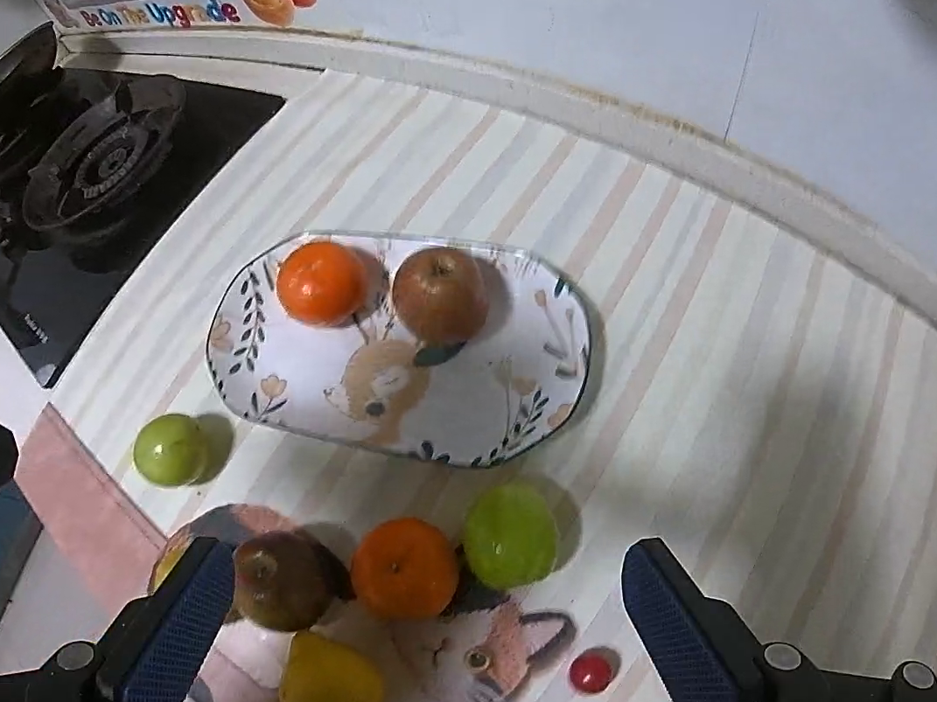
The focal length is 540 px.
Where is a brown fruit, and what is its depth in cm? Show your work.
Pixel: (437, 293)
Endpoints: (431, 247), (446, 345)
Size in the image = √((446 − 431)² + (345 − 247)²) = 99 px
Real size ≈ 6.3 cm
Distance = focal length × real size ÷ size in the image = 540 × 6.3 ÷ 99 = 34.4 cm
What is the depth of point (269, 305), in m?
0.415
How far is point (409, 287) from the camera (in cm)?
33.5
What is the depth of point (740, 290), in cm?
35.7
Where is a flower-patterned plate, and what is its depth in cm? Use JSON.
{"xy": [475, 404], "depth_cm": 35.8}
